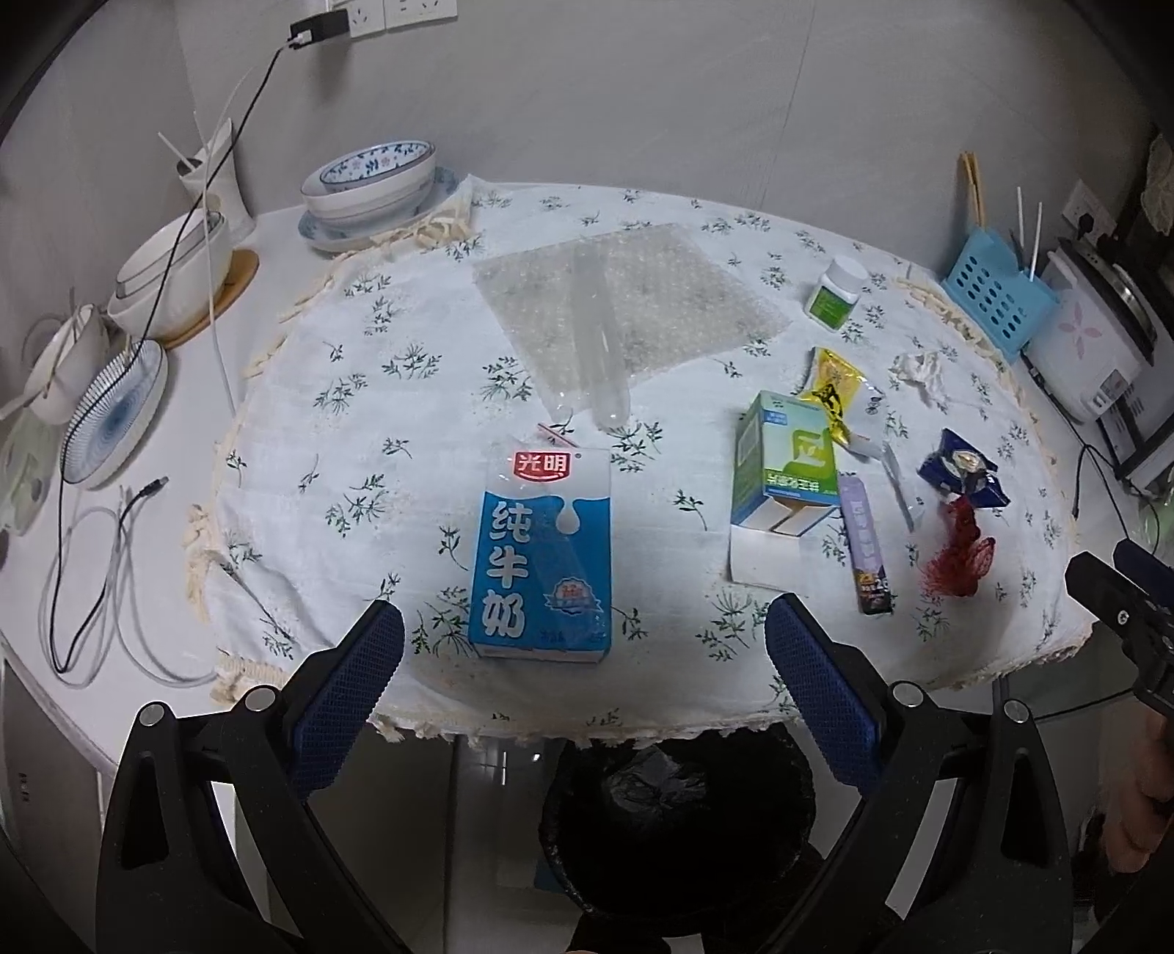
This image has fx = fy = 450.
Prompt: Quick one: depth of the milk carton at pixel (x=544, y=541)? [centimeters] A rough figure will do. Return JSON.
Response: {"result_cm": 21}

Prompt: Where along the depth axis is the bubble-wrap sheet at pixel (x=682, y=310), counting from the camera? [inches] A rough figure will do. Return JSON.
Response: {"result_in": 14}

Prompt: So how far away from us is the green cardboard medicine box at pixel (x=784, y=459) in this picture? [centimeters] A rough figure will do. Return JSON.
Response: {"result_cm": 24}

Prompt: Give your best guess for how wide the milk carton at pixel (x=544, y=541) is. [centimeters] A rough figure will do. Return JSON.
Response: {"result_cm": 6}

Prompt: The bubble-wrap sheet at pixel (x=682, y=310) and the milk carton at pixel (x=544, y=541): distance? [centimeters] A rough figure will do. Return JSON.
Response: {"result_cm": 25}

